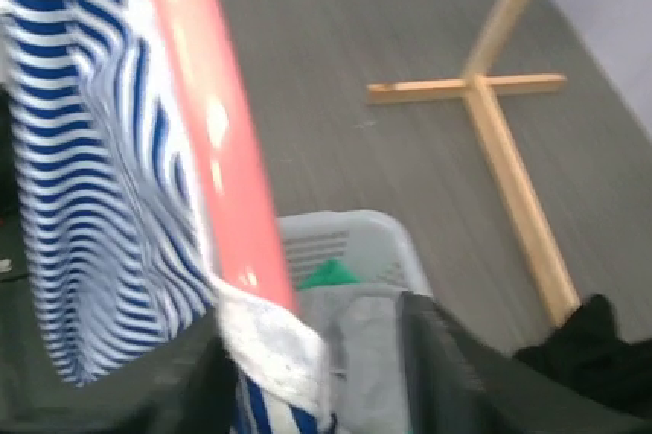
If the picture stays fixed, which way must the frame move to put the pink bar in the centre, right or left?
left
Where should a robot be, left or right of the pink bar, to pull it away from the side edge of the picture it's nearest?
right
